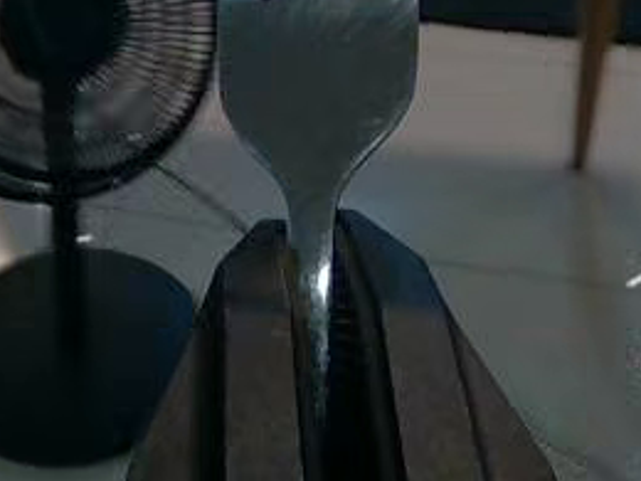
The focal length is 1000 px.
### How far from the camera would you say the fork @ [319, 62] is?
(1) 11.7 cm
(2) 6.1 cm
1

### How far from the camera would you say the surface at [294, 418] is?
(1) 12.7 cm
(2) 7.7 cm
2

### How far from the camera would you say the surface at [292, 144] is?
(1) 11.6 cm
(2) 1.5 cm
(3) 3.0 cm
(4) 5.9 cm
1

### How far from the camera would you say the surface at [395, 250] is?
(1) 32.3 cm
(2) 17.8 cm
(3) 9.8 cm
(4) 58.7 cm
3

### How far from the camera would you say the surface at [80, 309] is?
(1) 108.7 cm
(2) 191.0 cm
1

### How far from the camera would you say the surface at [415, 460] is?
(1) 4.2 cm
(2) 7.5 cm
2

